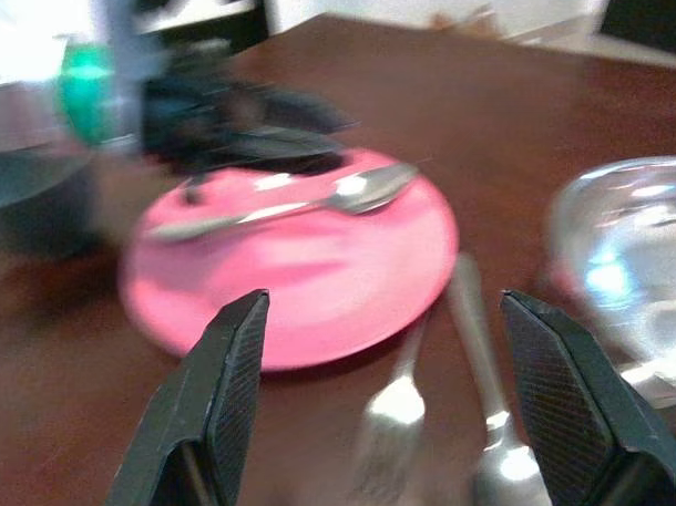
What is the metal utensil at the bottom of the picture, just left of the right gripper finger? A spoon.
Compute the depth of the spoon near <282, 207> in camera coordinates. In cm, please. 32.1 centimeters.
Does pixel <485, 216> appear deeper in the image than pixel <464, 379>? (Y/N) Y.
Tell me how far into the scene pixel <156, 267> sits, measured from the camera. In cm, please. 27.1 centimeters.
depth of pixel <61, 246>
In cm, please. 29.5 centimeters.
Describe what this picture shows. A blurry view past two dark gripper fingers shows a dark brown table with a pink plate, some metal cutlery, a shiny silver object on the right and dark objects on the left.
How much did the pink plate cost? Can't tell from the photo.
